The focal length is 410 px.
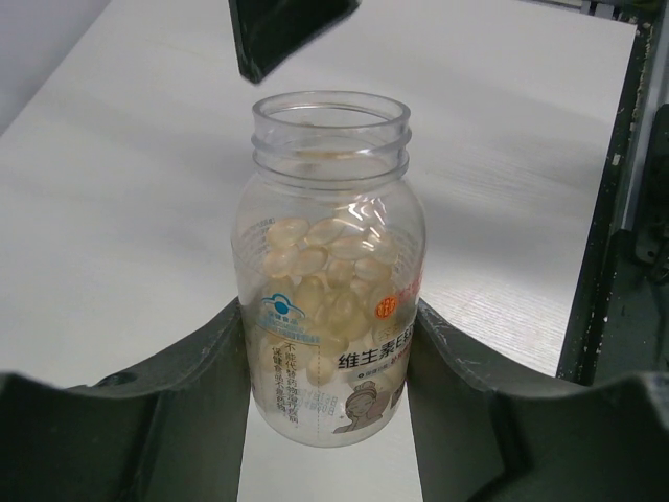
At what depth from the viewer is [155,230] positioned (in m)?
0.45

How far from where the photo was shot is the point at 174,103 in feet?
1.69

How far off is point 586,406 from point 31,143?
641 mm

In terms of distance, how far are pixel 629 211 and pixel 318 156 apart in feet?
1.45

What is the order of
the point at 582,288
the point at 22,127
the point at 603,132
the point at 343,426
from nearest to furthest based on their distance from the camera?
1. the point at 343,426
2. the point at 582,288
3. the point at 603,132
4. the point at 22,127

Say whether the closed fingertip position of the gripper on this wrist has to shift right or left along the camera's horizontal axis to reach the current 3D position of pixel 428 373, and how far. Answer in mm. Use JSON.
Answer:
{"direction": "right", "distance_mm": 24}

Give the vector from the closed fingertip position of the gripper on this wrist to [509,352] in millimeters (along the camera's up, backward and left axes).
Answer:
(-74, -229, -162)

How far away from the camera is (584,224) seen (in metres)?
0.42

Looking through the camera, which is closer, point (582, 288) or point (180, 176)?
point (582, 288)

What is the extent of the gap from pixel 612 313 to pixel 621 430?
421 mm

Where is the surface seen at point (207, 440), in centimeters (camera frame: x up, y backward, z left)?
(-4.2, -9.1, 2.9)

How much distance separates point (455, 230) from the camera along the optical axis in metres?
0.43

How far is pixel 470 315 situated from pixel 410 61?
0.33 m

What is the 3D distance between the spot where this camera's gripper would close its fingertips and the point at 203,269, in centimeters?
31.5

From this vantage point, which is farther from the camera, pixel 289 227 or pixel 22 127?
pixel 22 127

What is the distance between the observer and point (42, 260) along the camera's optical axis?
1.471 ft

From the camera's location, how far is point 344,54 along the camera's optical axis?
1.720 feet

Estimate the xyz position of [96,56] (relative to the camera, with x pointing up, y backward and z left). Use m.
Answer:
(0.271, -0.556, 0.332)

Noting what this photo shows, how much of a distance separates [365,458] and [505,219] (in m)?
0.27

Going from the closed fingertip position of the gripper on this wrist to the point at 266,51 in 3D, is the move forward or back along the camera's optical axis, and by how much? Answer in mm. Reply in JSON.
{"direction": "forward", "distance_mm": 66}

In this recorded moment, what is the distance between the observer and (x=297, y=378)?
111 mm

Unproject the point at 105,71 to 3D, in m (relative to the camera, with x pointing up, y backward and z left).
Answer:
(0.246, -0.545, 0.314)

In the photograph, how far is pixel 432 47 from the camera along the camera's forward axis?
0.52m

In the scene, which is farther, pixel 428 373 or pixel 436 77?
pixel 436 77

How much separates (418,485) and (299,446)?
108 millimetres

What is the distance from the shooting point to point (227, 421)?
10.5cm

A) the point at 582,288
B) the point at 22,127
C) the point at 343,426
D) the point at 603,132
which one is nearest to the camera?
the point at 343,426
